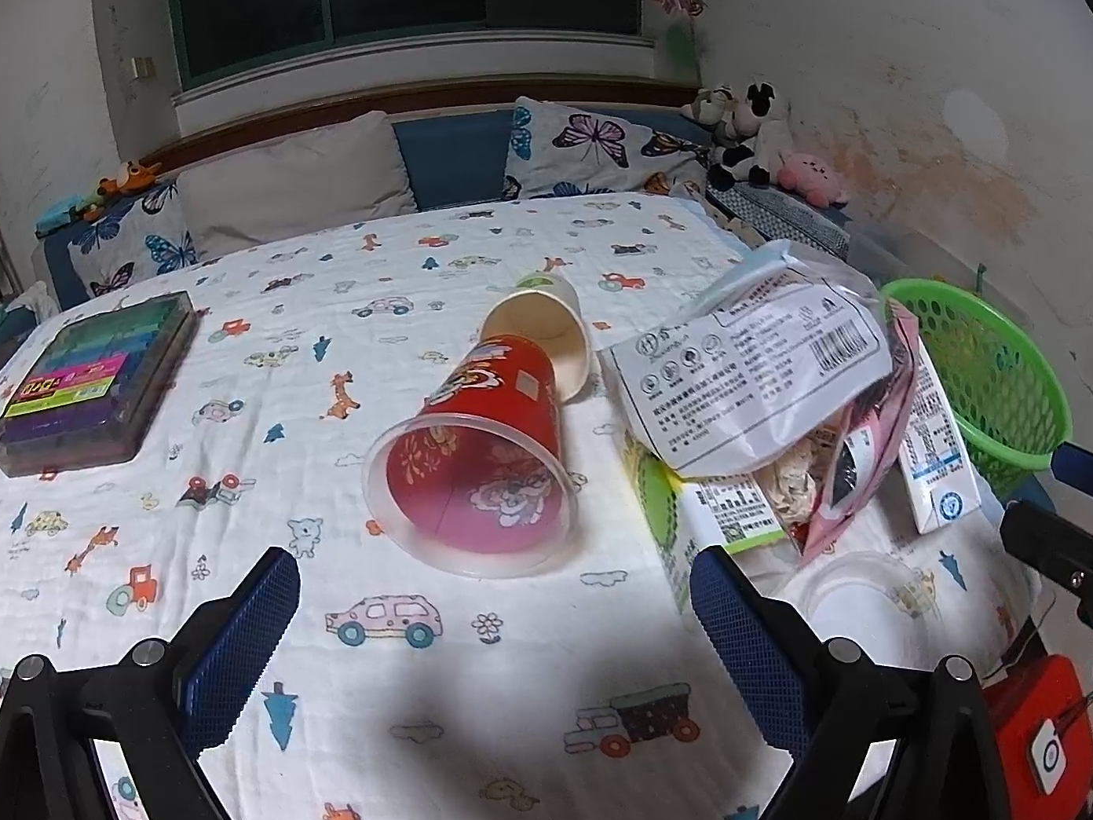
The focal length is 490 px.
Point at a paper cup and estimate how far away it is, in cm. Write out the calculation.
Location: (541, 311)
Edge pixels: (507, 295), (591, 363)
Span in pixels = √((591 - 507)² + (363 - 295)²) = 108 px
Physical span ≈ 6.4 cm
Distance = focal length × physical span / span in pixels = 490 × 6.4 / 108 = 29.0 cm
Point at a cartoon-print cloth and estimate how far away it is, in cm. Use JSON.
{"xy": [559, 730], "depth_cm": 16.4}
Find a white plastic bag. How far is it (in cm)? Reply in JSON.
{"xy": [725, 386], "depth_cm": 17.5}
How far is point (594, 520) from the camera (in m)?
0.241
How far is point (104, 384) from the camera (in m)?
0.296
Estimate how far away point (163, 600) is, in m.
0.206
